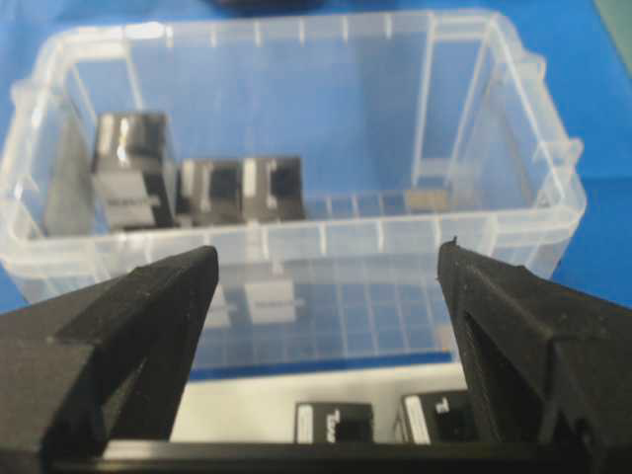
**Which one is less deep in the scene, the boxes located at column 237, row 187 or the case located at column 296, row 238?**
the case

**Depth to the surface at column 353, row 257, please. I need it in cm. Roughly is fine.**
36 cm

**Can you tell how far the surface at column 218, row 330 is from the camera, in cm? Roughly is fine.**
42 cm

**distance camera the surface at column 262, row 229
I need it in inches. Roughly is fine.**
13 in

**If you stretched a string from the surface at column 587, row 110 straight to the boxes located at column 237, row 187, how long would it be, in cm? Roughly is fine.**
34 cm

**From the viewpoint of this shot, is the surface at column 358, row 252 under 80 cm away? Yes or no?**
yes

